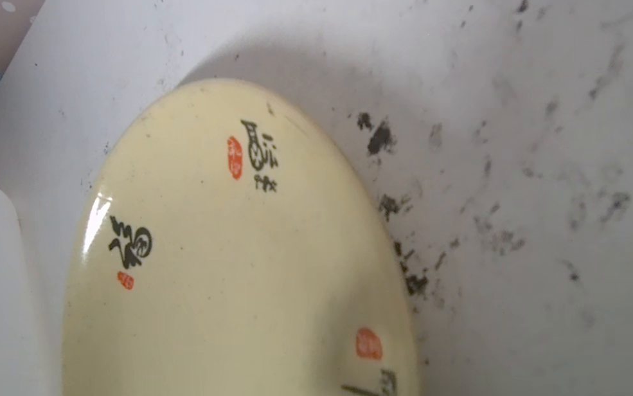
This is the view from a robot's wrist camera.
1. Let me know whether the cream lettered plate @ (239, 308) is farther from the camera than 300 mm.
no
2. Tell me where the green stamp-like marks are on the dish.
The stamp-like marks on the dish are red-orange, not green, and they sit beside the dark characters.
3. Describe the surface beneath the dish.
A whitish surface with dark smudges
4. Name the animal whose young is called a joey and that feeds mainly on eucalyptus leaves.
The koala
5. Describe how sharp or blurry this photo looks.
The photo looks somewhat soft and slightly blurry.
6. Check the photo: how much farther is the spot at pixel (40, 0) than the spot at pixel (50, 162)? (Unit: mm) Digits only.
41
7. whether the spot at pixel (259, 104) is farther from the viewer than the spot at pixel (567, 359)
yes
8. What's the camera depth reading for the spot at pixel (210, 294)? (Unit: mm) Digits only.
139
